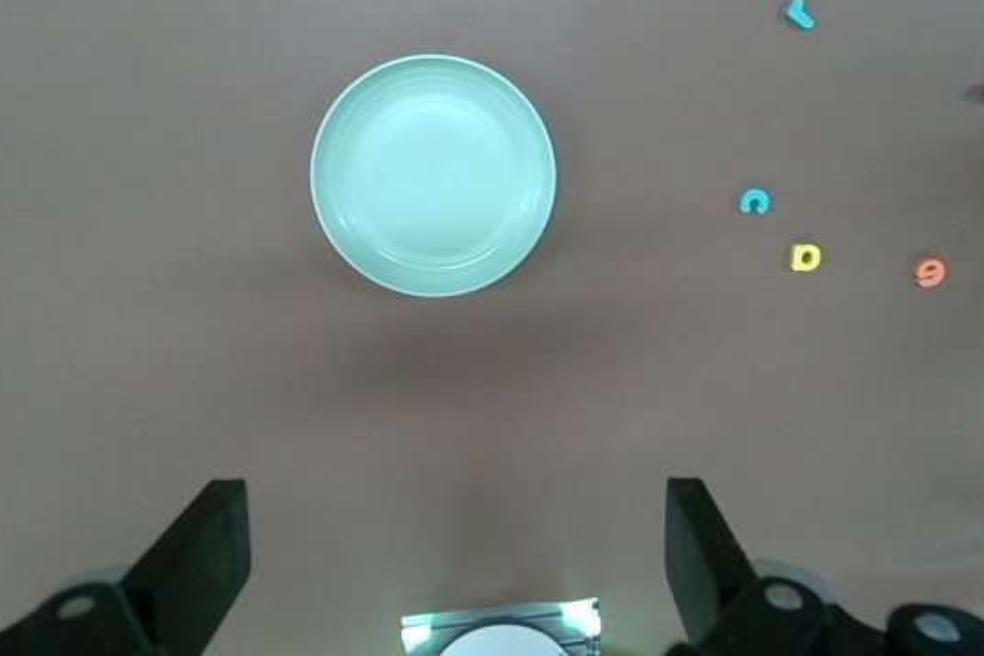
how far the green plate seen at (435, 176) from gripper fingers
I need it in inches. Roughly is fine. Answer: 17
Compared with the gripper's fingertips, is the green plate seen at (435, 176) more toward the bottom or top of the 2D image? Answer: top
